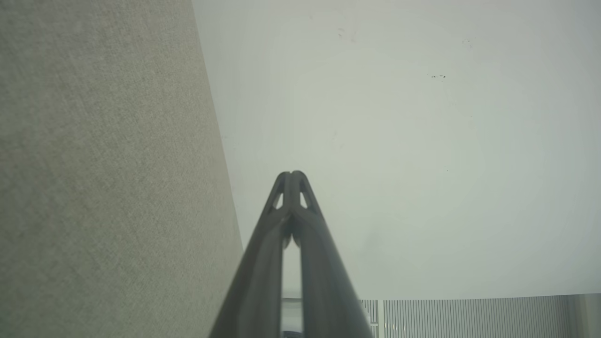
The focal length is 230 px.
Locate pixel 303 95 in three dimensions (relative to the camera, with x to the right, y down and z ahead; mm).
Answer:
(13, -173, 599)

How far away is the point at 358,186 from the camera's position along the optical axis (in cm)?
78.3

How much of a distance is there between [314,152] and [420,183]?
393 millimetres

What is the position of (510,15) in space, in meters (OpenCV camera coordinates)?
(0.489, -0.337, 0.494)

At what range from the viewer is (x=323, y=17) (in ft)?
1.636

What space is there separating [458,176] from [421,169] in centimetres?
14.1

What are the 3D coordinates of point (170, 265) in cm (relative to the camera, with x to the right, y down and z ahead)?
(-13.5, 11.1, 24.1)

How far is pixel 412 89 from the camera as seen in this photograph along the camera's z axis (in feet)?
1.952

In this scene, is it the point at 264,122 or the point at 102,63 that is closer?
the point at 102,63

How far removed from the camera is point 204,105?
13.57 inches

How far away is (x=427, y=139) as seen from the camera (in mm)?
680

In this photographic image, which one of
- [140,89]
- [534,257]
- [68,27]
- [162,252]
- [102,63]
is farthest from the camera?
[534,257]

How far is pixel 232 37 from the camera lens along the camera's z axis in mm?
518

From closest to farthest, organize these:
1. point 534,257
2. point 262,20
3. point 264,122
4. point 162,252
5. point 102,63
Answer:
point 102,63
point 162,252
point 262,20
point 264,122
point 534,257

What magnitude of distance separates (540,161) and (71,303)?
112.8cm

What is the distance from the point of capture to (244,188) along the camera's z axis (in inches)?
30.83

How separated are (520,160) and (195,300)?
3.238 ft

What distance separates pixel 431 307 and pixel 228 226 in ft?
3.697

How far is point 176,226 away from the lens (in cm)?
25.4

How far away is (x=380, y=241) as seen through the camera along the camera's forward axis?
962 millimetres

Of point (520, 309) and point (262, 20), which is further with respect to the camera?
point (520, 309)

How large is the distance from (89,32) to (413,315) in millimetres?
1403
